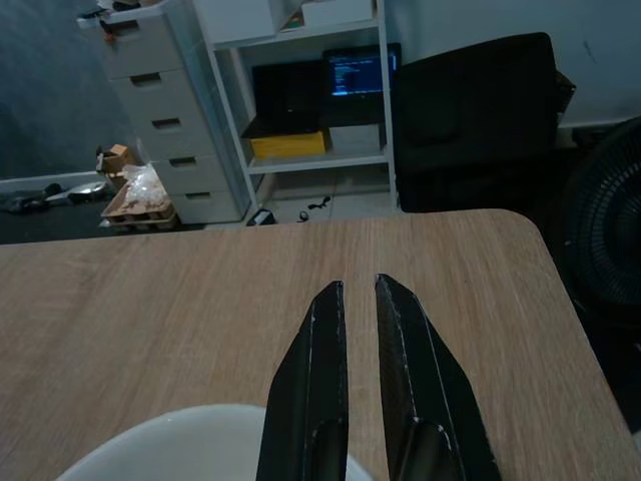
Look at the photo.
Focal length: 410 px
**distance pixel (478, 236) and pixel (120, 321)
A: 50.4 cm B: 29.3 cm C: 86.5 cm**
B

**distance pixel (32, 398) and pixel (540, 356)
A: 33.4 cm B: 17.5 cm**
A

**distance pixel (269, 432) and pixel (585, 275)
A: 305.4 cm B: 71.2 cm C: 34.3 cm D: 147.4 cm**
B

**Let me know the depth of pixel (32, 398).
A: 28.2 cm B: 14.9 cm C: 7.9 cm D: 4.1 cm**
A

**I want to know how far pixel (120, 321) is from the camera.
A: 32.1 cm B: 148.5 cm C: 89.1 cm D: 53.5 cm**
A

